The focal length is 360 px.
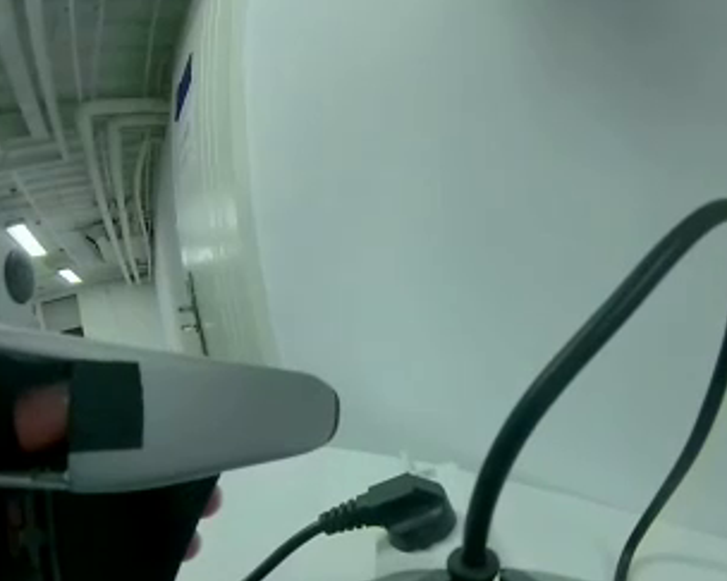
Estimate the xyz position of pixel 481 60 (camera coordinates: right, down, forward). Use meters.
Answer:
(0.074, -0.172, 0.250)

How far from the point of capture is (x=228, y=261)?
0.74 meters

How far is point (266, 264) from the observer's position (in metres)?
0.58

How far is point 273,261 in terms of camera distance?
558mm

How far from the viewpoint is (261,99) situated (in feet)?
1.91

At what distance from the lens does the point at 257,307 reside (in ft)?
2.09

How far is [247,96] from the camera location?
641 mm

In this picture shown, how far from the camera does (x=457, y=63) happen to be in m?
0.27

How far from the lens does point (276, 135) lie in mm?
526

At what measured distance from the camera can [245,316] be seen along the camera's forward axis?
0.69 m
